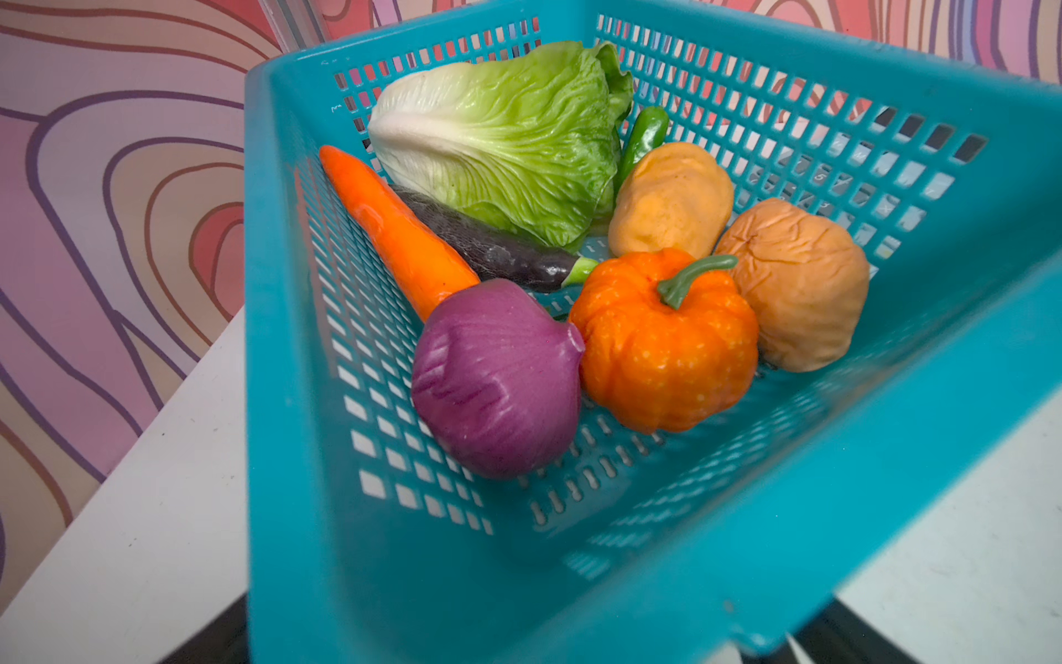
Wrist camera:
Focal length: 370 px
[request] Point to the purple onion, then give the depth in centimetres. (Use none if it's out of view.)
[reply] x=494, y=379, 12.9 cm
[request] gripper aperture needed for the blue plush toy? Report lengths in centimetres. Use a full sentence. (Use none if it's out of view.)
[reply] none
